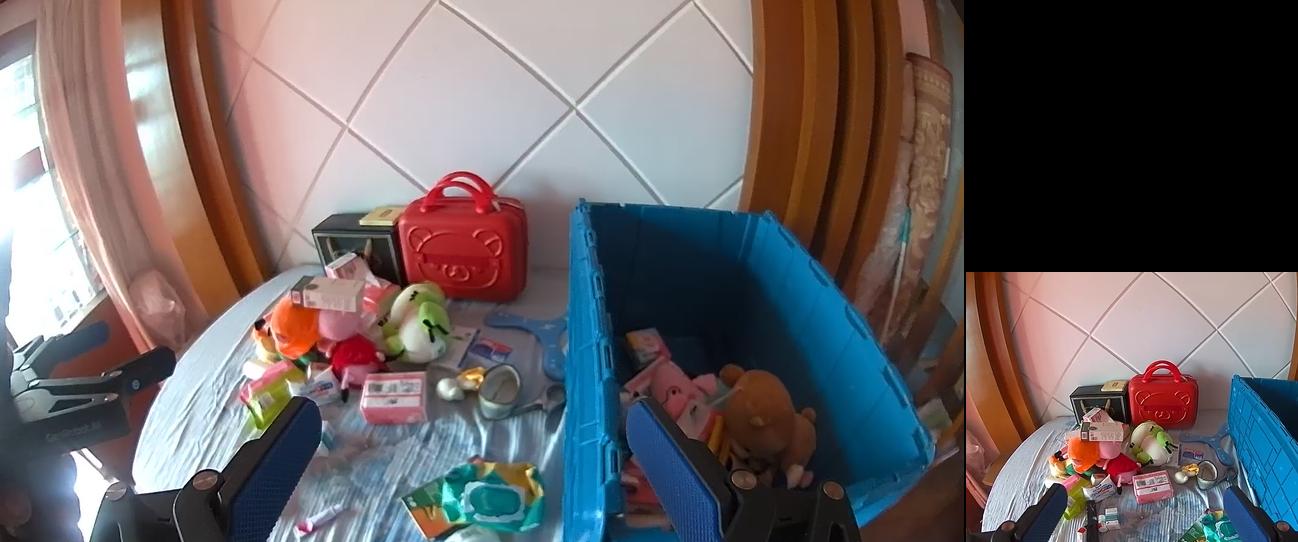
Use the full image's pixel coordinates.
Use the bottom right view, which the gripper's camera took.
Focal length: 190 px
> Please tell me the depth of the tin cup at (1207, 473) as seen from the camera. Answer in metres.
about 0.613 m
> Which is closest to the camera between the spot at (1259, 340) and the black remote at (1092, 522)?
the black remote at (1092, 522)
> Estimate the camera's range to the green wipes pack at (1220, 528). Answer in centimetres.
about 38.1 cm
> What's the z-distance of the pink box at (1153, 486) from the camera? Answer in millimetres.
about 558 mm
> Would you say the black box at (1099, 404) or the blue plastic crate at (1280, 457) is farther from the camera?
the black box
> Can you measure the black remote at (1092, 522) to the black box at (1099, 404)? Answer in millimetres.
about 537 mm
